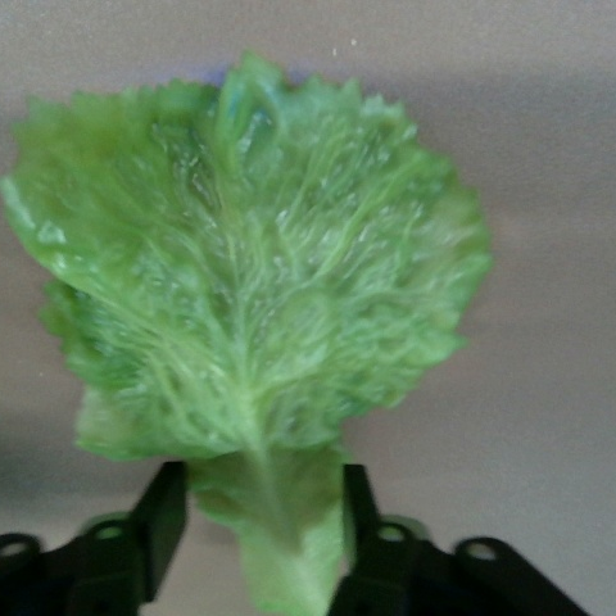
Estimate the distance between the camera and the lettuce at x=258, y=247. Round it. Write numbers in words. eleven centimetres
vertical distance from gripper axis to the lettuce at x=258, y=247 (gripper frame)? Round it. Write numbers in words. up by eight centimetres
